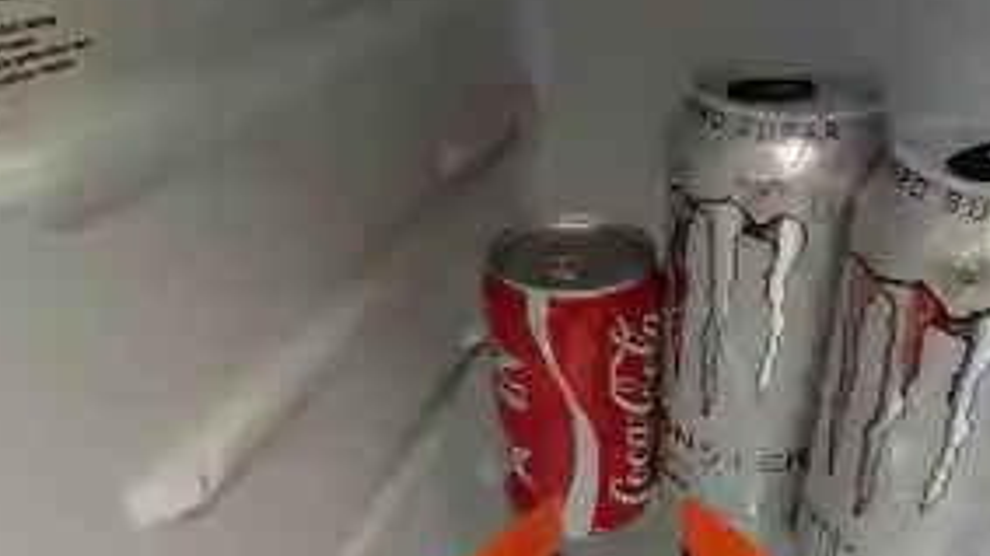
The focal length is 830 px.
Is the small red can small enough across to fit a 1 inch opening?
no
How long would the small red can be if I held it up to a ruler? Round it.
4 inches
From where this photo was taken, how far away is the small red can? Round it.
10 inches
